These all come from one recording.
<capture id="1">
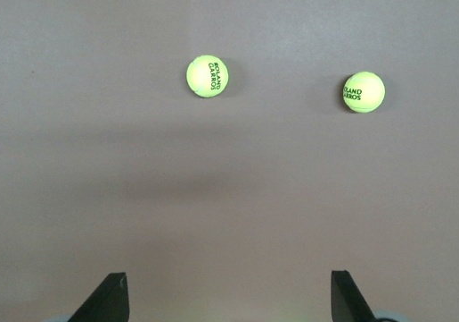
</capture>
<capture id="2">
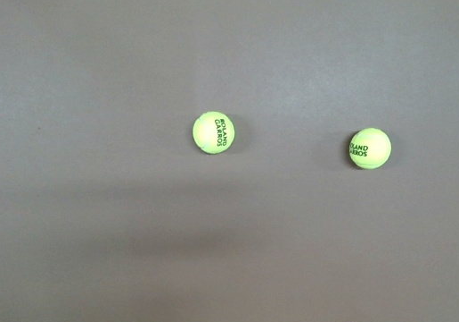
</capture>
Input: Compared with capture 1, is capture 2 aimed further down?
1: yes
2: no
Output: 2
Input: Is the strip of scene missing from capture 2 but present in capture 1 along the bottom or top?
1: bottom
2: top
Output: 1
